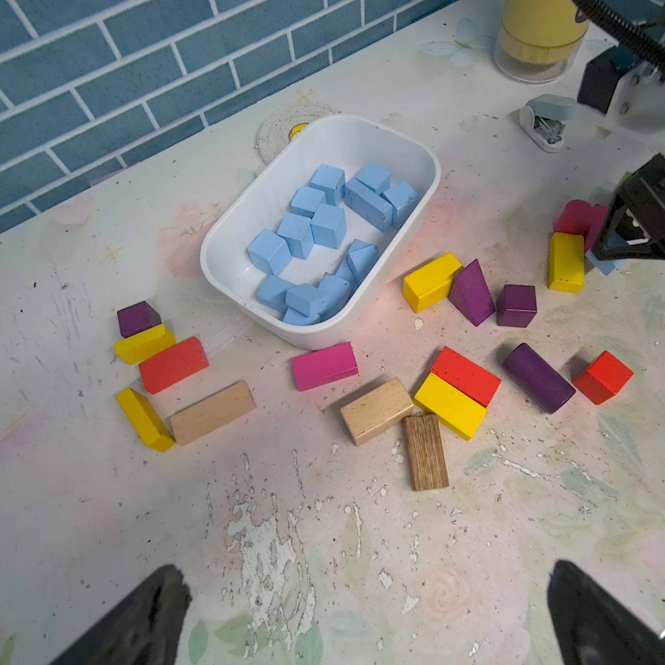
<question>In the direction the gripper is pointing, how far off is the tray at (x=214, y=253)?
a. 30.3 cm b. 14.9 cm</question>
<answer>a. 30.3 cm</answer>
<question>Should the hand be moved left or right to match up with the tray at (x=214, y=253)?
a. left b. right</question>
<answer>a. left</answer>
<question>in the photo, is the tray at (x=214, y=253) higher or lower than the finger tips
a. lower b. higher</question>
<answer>b. higher</answer>
